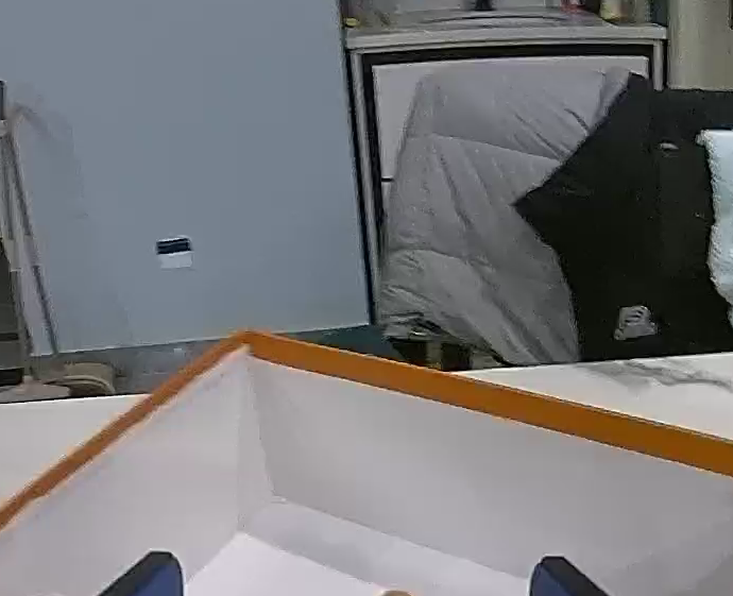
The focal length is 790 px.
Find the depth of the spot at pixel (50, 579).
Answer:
About 31.2cm.
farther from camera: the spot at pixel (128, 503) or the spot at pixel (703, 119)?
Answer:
The spot at pixel (703, 119).
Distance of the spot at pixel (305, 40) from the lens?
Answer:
About 173.2cm.
